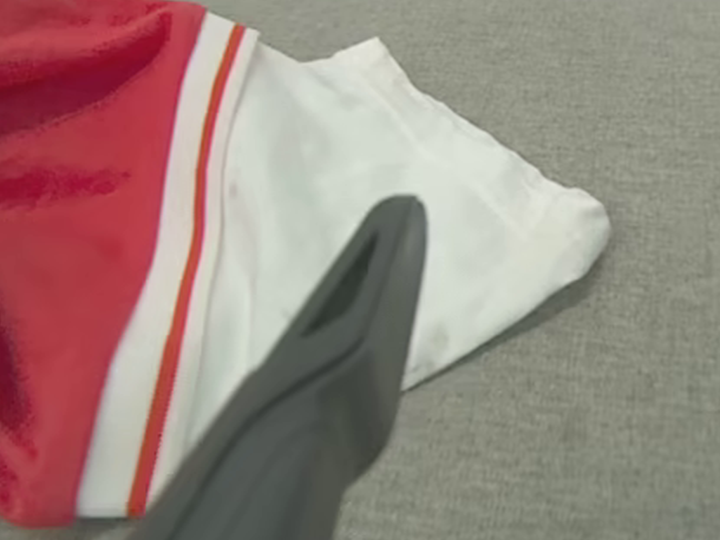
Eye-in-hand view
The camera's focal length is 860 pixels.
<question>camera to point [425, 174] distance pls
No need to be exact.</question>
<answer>Estimated at 10 in.</answer>
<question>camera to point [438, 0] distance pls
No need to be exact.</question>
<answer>Estimated at 14 in.</answer>
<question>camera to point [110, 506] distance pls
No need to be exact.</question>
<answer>Estimated at 8 in.</answer>
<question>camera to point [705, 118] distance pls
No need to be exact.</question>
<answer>Estimated at 10 in.</answer>
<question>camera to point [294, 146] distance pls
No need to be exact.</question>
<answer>Estimated at 10 in.</answer>
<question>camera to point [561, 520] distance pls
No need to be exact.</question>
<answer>Estimated at 7 in.</answer>
